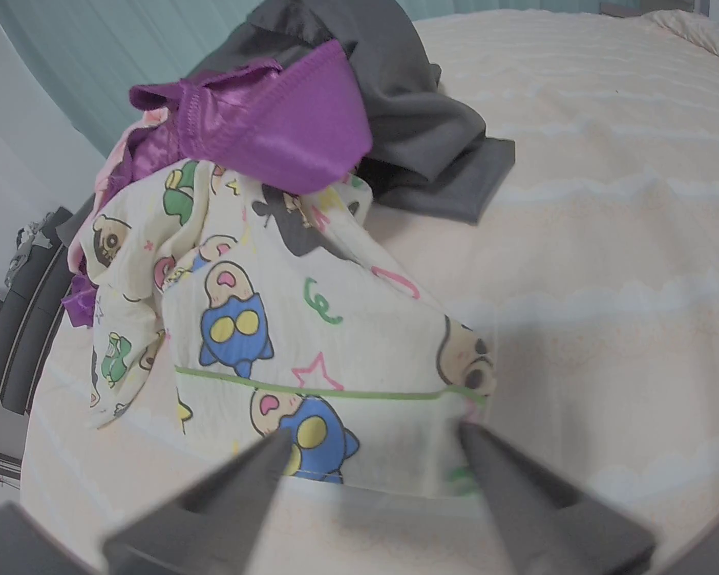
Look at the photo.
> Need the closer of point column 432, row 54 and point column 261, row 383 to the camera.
Point column 261, row 383 sits closer.
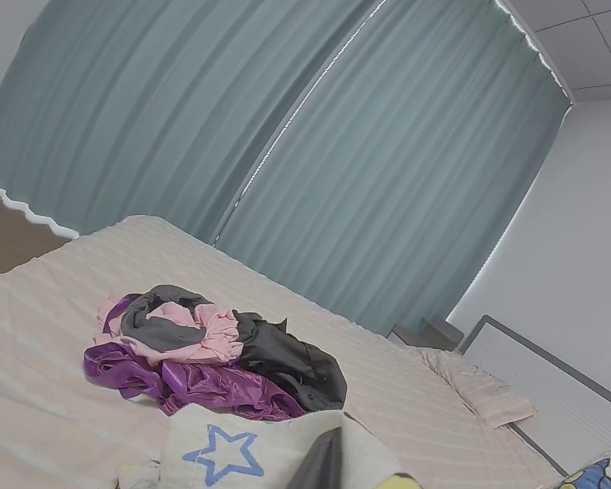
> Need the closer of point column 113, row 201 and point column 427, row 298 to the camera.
Point column 113, row 201 sits closer.
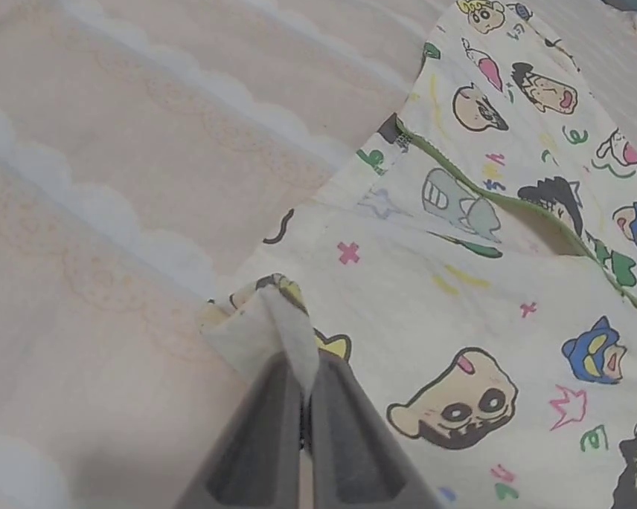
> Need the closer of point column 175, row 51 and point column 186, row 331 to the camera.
Point column 186, row 331 sits closer.
